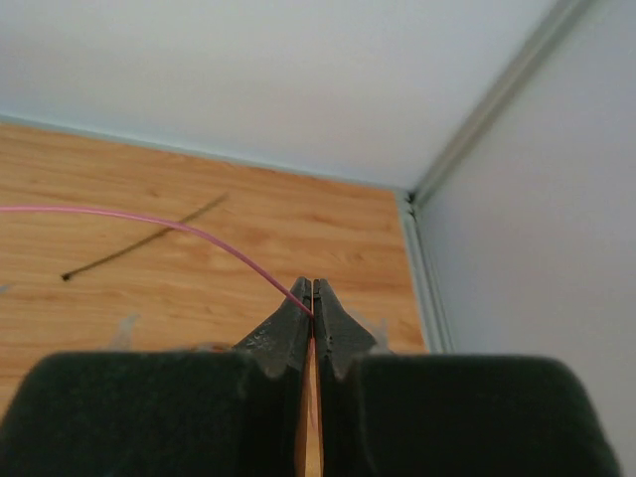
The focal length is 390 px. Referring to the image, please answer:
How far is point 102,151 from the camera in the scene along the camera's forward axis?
1.872 ft

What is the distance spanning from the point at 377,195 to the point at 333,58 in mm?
256

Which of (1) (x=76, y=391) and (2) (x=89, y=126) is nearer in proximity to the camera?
(1) (x=76, y=391)

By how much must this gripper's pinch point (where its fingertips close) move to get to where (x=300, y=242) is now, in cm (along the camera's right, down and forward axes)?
(-1.6, -0.9, 43.6)

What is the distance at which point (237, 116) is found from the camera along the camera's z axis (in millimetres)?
588

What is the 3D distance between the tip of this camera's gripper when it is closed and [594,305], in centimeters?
39.3

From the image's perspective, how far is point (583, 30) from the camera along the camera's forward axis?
455 millimetres

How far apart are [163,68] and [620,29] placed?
1.787 feet

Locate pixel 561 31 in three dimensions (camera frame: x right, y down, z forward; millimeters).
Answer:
(306, -254, 474)

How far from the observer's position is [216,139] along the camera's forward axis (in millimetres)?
621

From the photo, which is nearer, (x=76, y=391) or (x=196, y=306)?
(x=76, y=391)

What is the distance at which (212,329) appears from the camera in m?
0.471

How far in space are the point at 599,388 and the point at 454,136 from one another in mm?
412

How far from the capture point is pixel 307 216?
618 mm

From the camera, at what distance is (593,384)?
391 mm

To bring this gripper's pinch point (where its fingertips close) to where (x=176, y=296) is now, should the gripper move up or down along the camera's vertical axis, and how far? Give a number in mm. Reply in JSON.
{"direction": "down", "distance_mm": 56}

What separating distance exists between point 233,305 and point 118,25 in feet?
1.234

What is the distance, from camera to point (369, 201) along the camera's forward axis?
67.9 cm

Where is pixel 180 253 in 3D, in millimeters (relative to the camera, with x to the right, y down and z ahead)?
(-180, 24, 516)

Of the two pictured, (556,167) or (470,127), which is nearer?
(556,167)

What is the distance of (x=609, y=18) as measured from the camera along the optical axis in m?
0.426

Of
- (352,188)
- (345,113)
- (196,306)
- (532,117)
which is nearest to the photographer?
(196,306)

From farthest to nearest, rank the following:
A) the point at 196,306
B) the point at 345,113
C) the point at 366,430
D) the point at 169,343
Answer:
the point at 345,113 > the point at 196,306 > the point at 169,343 > the point at 366,430

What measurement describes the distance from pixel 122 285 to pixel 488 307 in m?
0.487

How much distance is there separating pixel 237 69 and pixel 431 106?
296 mm

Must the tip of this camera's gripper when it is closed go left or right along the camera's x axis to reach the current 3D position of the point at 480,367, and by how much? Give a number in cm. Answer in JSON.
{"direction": "right", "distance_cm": 2.1}

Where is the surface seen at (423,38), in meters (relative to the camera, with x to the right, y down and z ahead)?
(0.143, -0.260, 0.504)
